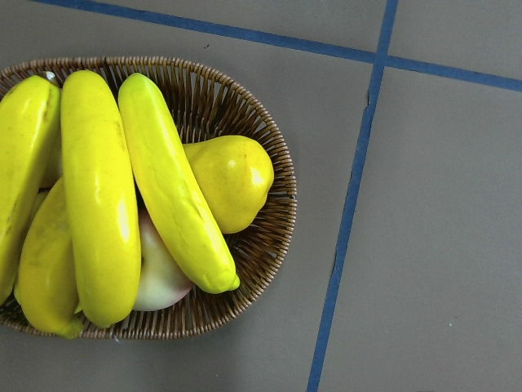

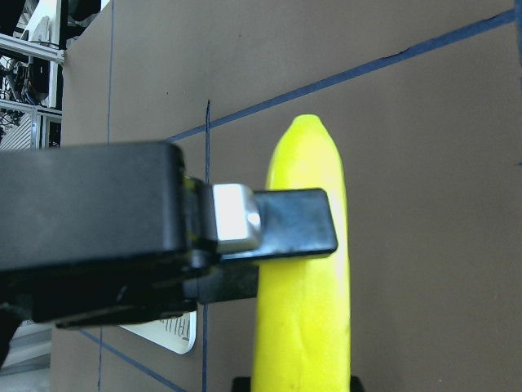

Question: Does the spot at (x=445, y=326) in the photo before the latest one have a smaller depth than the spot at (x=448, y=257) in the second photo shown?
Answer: no

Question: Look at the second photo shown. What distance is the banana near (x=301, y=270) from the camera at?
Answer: 4.8 inches

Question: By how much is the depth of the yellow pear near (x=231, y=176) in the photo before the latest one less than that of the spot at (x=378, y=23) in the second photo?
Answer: 3.5 inches

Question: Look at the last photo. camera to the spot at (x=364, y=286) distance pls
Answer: 13.9 inches

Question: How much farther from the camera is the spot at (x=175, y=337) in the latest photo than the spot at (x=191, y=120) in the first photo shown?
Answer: 9.7 inches

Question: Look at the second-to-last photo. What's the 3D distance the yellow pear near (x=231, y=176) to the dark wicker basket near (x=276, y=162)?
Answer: 2.0 inches

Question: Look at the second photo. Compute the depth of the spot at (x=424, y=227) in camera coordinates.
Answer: 12.4 inches

